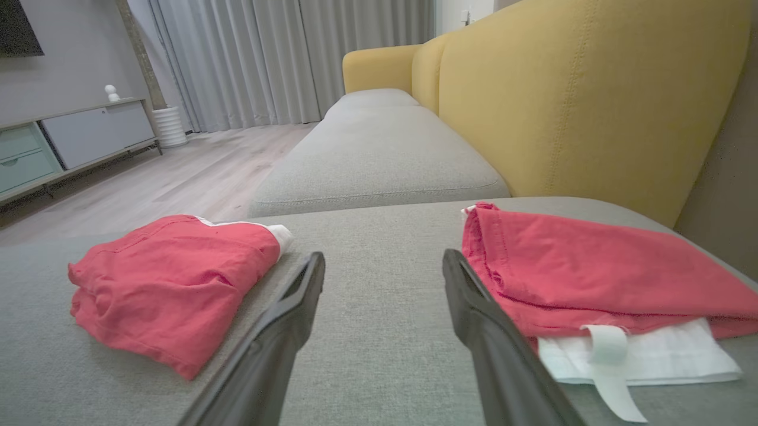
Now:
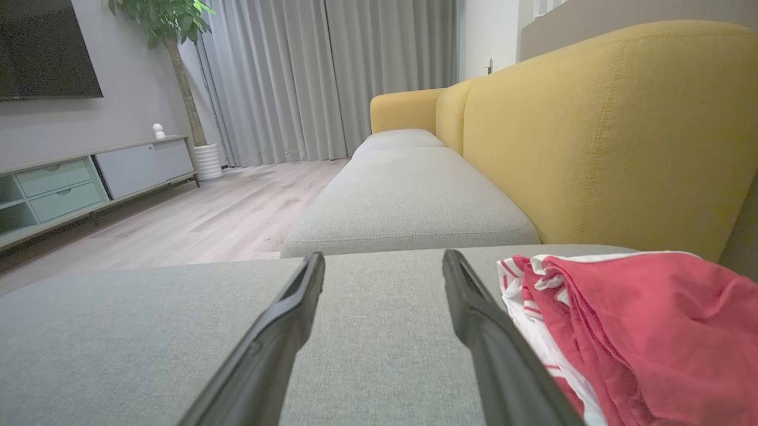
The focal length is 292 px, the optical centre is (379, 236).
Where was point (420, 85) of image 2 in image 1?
[396, 42]
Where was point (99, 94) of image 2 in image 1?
[39, 52]
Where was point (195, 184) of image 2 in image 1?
[158, 152]
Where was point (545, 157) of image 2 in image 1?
[518, 109]
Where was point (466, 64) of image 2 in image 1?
[443, 18]
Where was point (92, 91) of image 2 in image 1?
[31, 48]
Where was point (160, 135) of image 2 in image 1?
[113, 97]
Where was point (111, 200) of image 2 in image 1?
[65, 170]
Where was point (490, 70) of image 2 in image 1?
[467, 23]
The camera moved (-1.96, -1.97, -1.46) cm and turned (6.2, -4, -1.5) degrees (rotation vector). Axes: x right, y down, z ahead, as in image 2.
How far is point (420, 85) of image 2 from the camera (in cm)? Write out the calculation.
Match in image 1: (396, 42)
Lens distortion: small
Without the rotation = (396, 42) rotated by (-6.2, 4, 1.5) degrees = (419, 84)
Disparity in x = 419 − 420 = -1 px, too small to triangulate
Depth by eye ≈ 330.5 cm
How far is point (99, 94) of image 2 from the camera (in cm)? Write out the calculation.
Match in image 1: (39, 52)
Lens distortion: too large to triangulate
Depth by eye ≈ 211.5 cm
